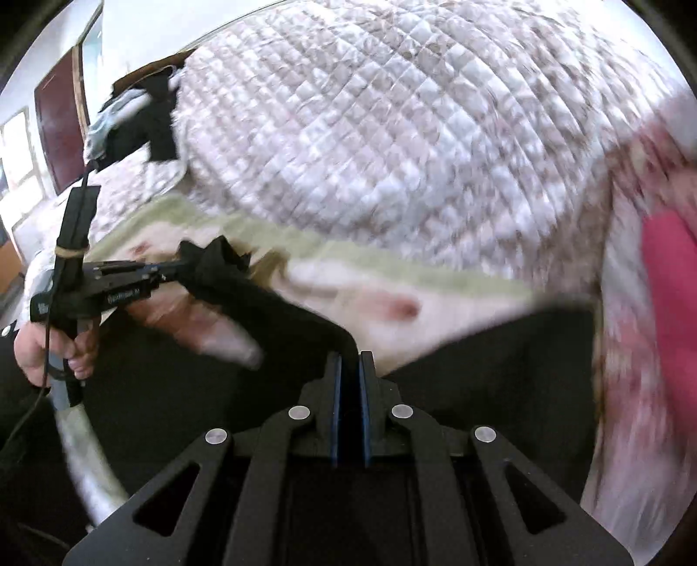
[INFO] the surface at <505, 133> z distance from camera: 24.9 centimeters.
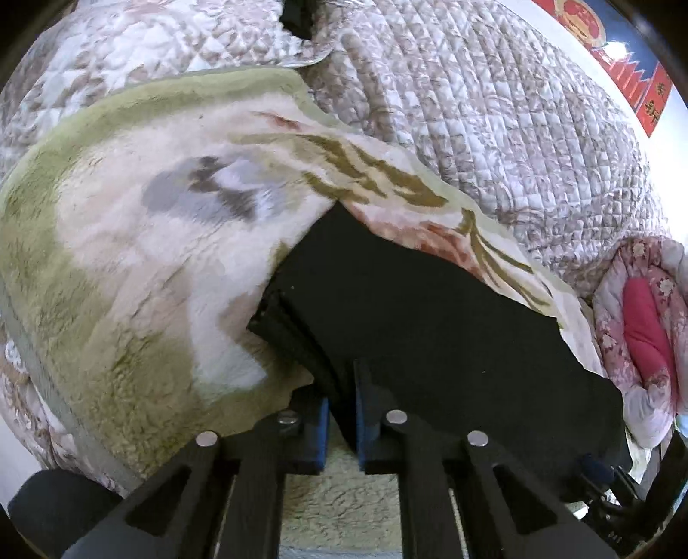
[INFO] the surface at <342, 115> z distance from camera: 39.3 centimeters.
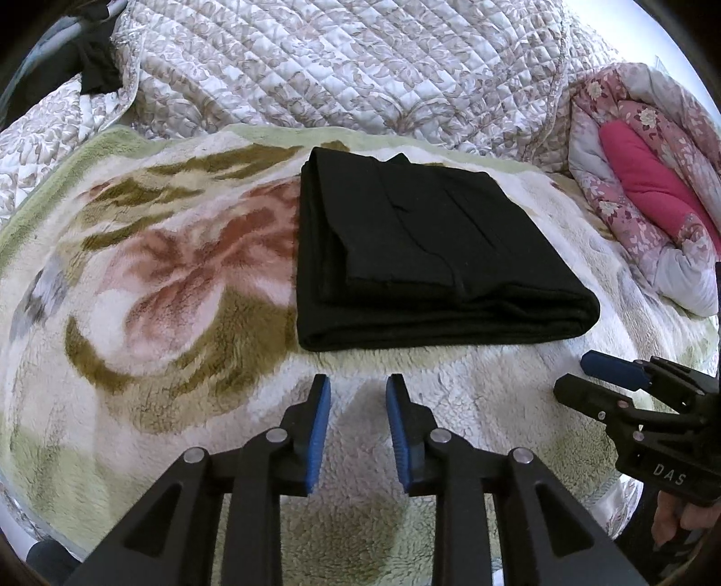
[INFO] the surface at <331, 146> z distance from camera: 30.0 centimeters.
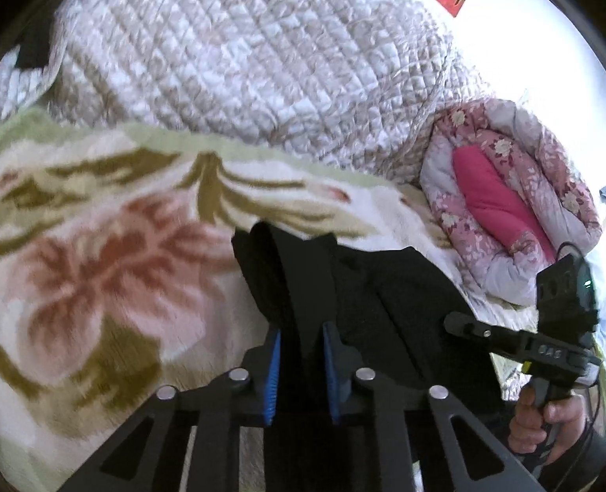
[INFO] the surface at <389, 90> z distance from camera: 39.7 centimeters.
